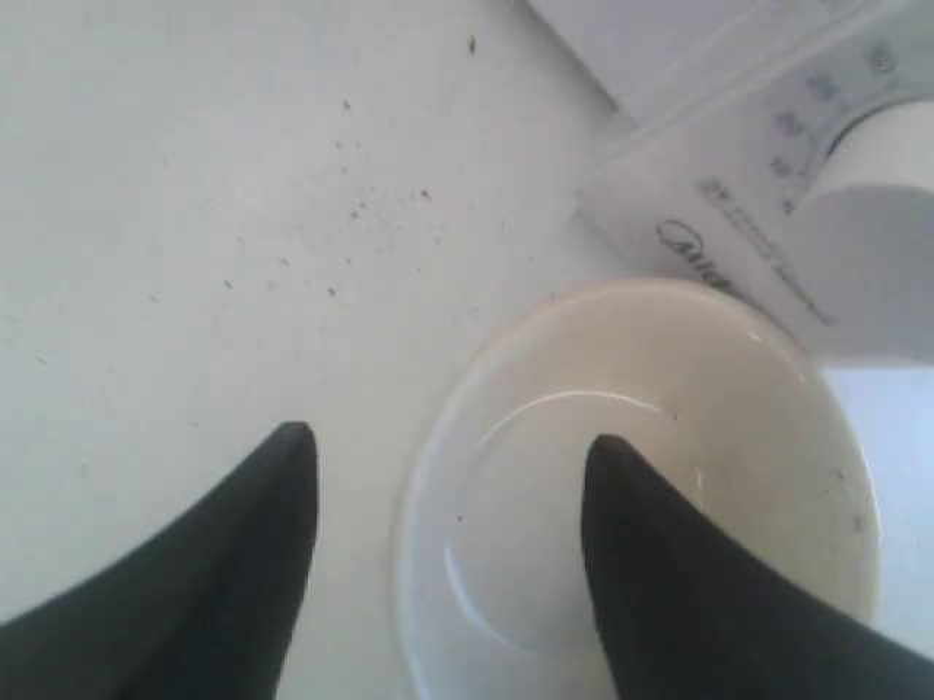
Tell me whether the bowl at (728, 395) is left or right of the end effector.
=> I'd say right.
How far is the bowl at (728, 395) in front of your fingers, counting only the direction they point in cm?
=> The bowl at (728, 395): 7.5 cm.
